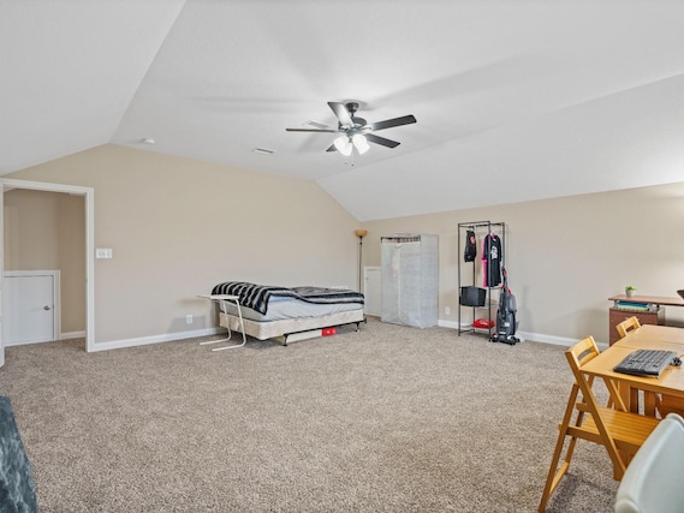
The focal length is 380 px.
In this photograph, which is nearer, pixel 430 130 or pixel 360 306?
pixel 430 130

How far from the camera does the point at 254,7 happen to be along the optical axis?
7.43 ft

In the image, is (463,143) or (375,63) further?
(463,143)

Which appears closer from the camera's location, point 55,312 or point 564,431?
point 564,431

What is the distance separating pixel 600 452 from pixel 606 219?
353cm

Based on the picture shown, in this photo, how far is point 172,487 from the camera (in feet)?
6.50

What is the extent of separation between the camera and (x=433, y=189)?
6.09 meters

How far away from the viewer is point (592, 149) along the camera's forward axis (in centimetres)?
421

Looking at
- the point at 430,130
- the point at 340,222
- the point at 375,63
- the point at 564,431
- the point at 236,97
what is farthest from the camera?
the point at 340,222

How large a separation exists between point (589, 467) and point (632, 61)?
2854mm

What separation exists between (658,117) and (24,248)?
7648 mm

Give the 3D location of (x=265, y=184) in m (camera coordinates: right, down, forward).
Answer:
(-1.30, -1.22, 6.45)

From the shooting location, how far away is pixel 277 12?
7.54 feet

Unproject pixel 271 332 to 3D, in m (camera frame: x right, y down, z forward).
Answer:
(-0.90, 0.96, 4.87)

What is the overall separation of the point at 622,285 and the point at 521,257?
1.29m

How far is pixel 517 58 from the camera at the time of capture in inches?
110

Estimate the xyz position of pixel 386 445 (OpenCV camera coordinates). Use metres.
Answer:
(0.28, 1.19, 2.39)

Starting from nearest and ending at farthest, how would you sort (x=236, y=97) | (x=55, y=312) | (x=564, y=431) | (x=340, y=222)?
1. (x=564, y=431)
2. (x=236, y=97)
3. (x=55, y=312)
4. (x=340, y=222)

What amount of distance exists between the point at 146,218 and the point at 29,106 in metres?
2.48

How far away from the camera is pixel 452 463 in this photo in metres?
2.18

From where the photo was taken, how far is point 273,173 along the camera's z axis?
21.4ft

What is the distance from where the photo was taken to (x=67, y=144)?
426cm

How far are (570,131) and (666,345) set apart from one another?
2881 millimetres
